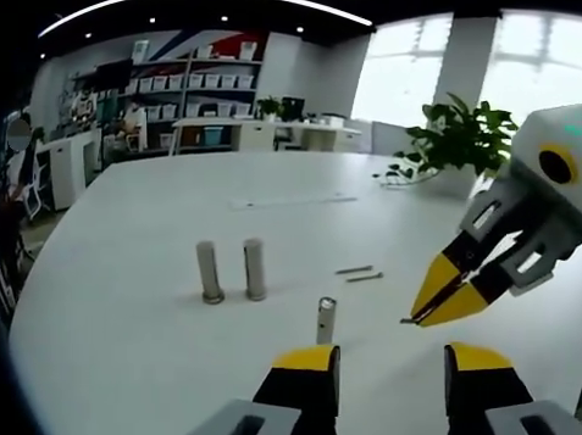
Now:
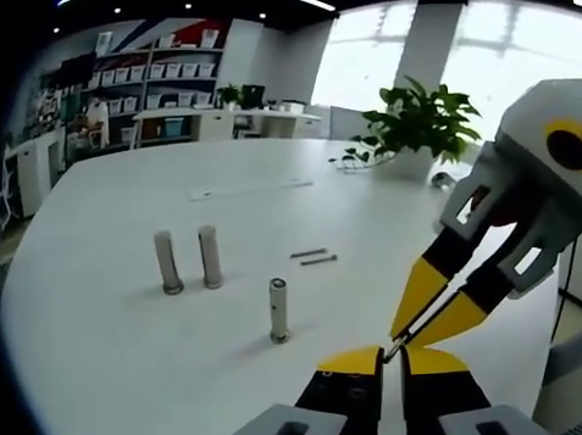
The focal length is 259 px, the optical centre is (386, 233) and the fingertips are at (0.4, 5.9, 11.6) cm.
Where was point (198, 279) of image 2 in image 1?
[240, 290]
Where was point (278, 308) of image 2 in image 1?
[326, 326]
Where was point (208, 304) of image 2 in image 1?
[250, 314]
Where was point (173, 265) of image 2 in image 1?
[215, 275]
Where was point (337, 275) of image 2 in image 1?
[383, 293]
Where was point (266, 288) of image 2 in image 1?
[315, 306]
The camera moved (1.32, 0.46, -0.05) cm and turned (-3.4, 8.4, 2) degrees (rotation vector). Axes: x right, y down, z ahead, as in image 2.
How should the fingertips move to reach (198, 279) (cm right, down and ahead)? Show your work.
Match in image 1: (240, 290)
Lens distortion: too large to triangulate
Estimated depth ≈ 22.8 cm
Right of the camera ≈ -20.8 cm
Down from the camera ≈ 5.1 cm
From the fingertips = (right, down, depth) - fingertips = (-20.8, 5.1, 22.8) - (0.4, 5.9, 11.6) = (-21.2, -0.8, 11.2) cm
Between the fingers? no
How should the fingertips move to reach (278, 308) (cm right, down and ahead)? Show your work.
Match in image 1: (326, 326)
Lens distortion: too large to triangulate
Estimated depth ≈ 18.4 cm
Right of the camera ≈ -8.5 cm
Down from the camera ≈ 5.9 cm
From the fingertips = (right, down, depth) - fingertips = (-8.5, 5.9, 18.4) - (0.4, 5.9, 11.6) = (-8.9, 0.0, 6.8) cm
Between the fingers? no
